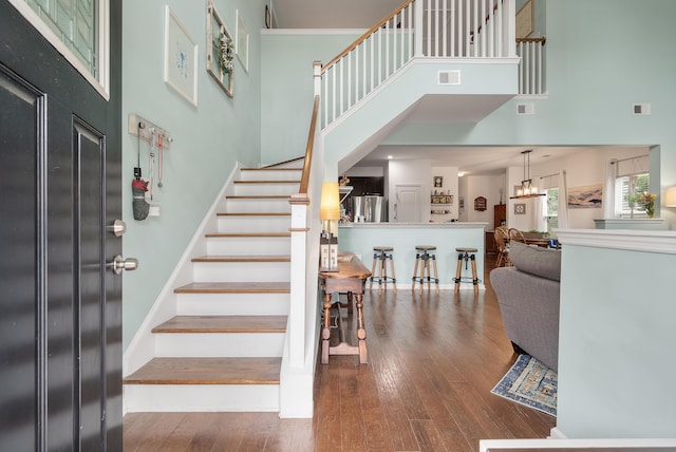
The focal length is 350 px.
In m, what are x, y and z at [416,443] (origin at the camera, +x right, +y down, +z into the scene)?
(0.41, 1.12, 1.79)

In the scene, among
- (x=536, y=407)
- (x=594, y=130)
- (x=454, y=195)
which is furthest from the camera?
(x=454, y=195)

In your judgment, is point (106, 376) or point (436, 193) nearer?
point (106, 376)

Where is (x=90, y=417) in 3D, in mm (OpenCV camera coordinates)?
(-597, 462, 836)

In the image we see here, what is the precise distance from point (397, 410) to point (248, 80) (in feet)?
15.1

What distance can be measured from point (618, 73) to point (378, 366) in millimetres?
6276

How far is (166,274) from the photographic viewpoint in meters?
2.57

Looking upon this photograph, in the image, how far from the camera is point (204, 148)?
130 inches

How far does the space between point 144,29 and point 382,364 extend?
297cm

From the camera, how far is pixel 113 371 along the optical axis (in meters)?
0.98

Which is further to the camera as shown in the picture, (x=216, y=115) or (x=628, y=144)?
(x=628, y=144)

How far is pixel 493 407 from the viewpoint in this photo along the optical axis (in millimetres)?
2152

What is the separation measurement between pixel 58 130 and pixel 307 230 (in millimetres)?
1478

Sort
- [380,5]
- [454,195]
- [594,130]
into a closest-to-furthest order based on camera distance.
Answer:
[594,130]
[380,5]
[454,195]

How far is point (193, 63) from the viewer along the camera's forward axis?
303 centimetres

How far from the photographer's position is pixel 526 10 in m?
6.30

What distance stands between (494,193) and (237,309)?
11.7 meters

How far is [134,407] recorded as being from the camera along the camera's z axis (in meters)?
2.06

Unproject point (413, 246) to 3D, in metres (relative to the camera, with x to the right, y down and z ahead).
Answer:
(1.32, 0.36, 6.07)

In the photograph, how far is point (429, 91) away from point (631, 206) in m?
5.09

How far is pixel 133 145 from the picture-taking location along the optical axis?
2193 mm

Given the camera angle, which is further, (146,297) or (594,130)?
(594,130)

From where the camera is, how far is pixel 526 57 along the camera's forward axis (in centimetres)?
566
